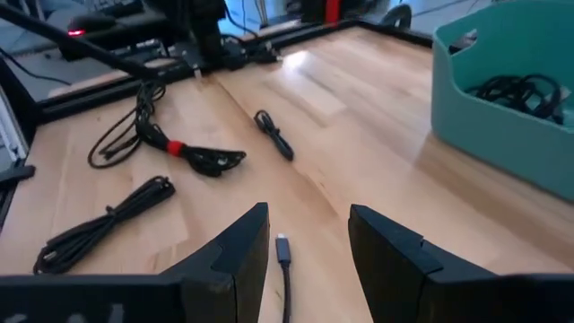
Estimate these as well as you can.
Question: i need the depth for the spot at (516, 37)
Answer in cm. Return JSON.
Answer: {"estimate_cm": 36.3}

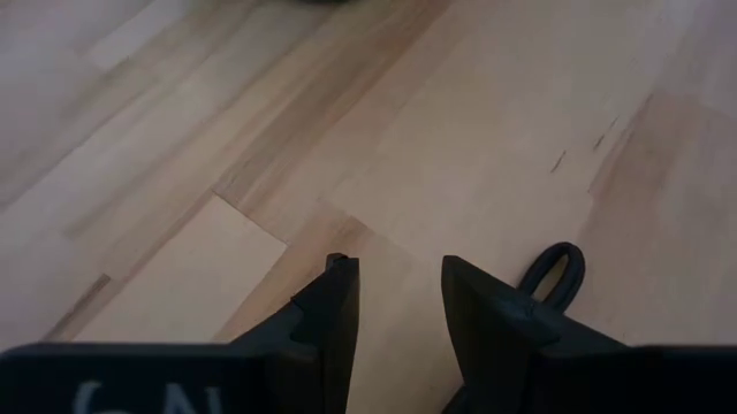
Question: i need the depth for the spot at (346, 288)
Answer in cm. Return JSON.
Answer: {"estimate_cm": 8.2}

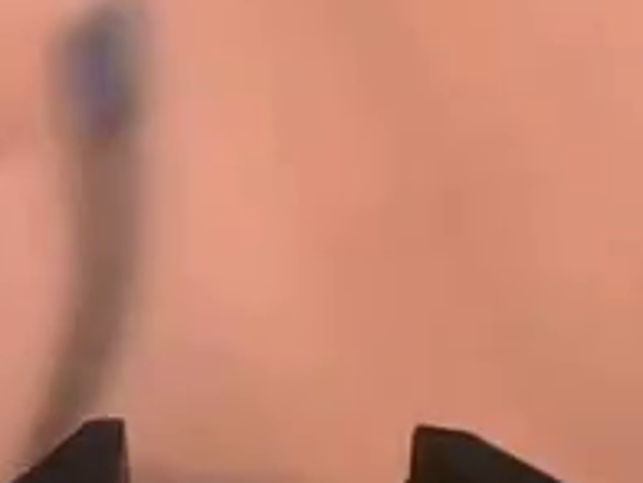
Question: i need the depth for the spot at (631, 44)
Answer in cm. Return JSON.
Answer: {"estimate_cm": 24.4}

